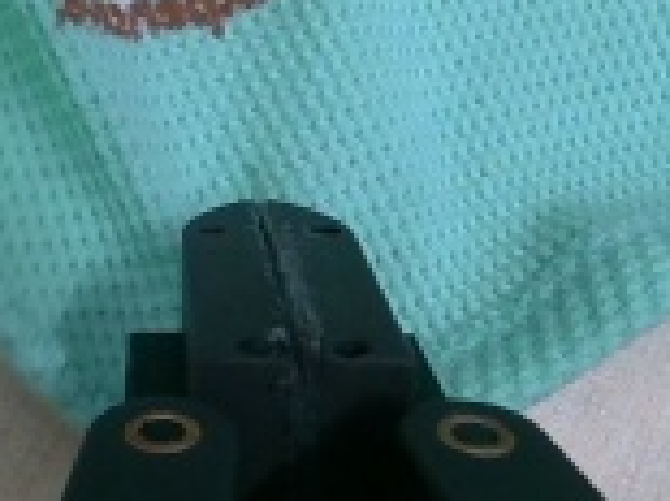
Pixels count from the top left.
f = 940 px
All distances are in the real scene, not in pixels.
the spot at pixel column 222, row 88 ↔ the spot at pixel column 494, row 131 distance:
1.5 inches
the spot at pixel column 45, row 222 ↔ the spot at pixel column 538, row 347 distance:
2.1 inches
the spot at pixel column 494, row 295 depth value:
4.2 inches
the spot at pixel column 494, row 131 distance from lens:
5.2 inches
